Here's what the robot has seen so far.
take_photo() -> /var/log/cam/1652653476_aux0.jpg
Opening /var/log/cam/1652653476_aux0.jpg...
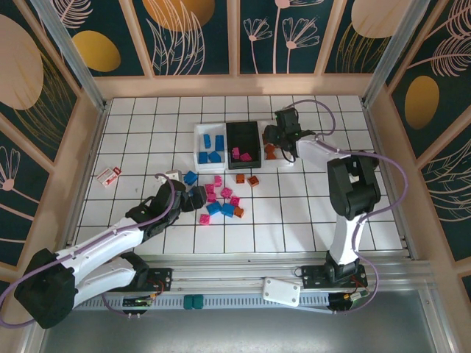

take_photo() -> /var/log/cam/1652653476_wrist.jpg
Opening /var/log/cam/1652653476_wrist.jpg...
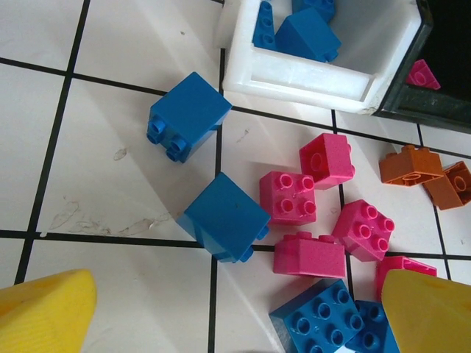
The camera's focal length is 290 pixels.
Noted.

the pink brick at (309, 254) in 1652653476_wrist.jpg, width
Just about 0.02 meters.
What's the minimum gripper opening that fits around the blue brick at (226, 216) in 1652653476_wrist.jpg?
Somewhere near 0.04 meters.
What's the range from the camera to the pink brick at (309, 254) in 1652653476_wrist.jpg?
0.17 meters from the camera.
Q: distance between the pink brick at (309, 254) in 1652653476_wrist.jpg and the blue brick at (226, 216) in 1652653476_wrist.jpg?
~0.05 meters
